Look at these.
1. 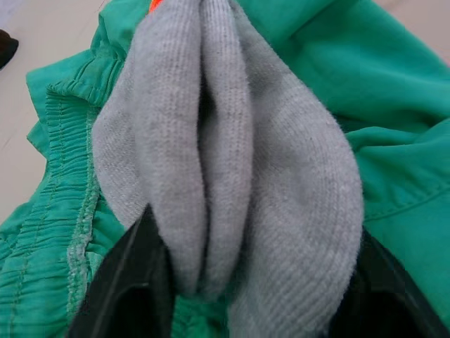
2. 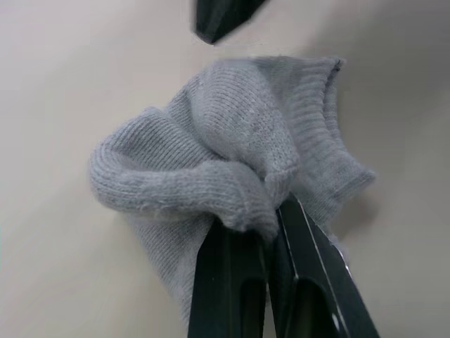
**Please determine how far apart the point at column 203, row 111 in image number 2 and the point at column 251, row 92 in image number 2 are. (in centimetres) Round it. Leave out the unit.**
2

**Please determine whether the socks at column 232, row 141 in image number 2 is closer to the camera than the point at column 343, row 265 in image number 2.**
No.

